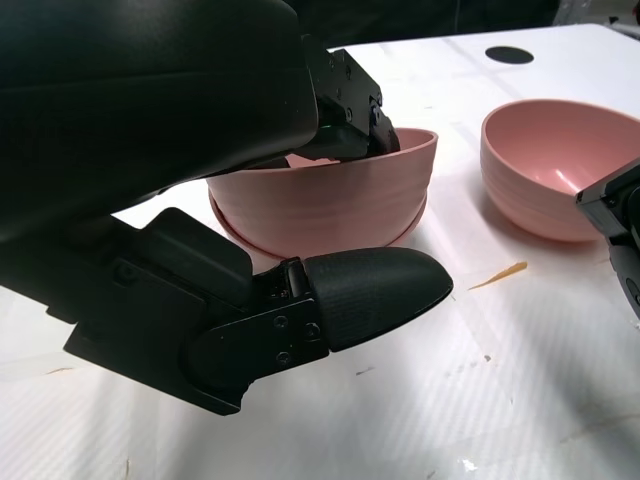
Along the optical axis, the spot at pixel (x=494, y=294) is offset behind the spot at pixel (x=563, y=465) by 6.7 cm.
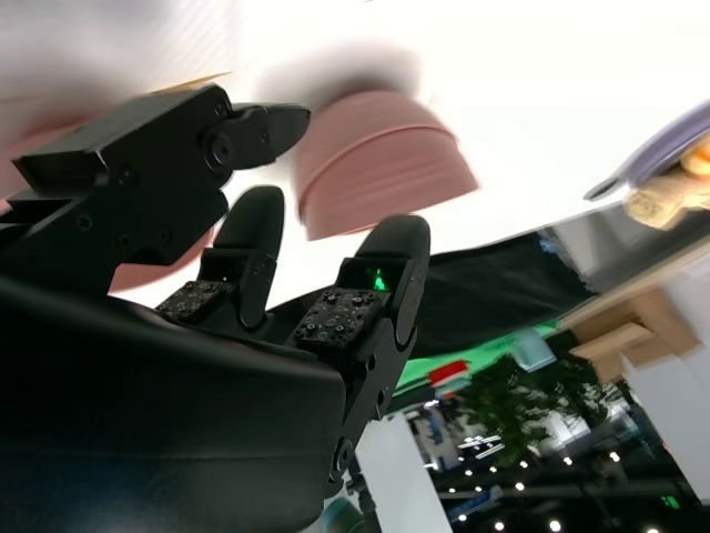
Along the optical axis, the spot at pixel (x=639, y=241) is offset behind the spot at pixel (x=98, y=96) by 150.4 cm.
